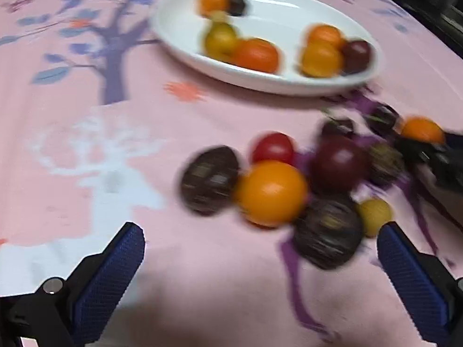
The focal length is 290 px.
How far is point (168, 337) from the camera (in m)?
0.114
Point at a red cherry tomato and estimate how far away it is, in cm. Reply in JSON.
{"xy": [273, 147], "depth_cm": 18.1}
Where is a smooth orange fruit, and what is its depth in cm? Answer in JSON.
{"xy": [273, 191], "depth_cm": 15.1}
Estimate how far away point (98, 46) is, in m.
0.258
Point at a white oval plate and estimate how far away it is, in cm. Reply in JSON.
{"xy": [278, 16], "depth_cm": 36.5}
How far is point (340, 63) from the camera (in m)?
0.262
